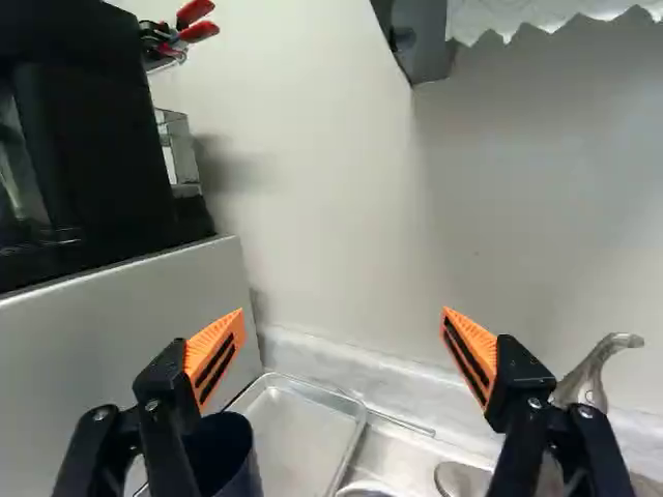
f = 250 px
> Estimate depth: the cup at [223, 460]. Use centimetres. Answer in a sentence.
That's 26.7 cm.
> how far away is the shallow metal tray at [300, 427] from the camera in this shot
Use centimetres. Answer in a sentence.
It's 43.0 cm away.
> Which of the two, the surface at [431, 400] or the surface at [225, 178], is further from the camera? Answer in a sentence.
It's the surface at [225, 178].
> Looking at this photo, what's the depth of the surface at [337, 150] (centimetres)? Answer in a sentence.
That's 39.0 cm.
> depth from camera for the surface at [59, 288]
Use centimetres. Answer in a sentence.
It's about 23.7 cm away.
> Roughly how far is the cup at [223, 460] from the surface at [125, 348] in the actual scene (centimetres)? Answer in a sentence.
I get 17.2 cm.
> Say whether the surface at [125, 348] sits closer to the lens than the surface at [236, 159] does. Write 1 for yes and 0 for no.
1
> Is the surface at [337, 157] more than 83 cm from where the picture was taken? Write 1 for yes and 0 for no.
0
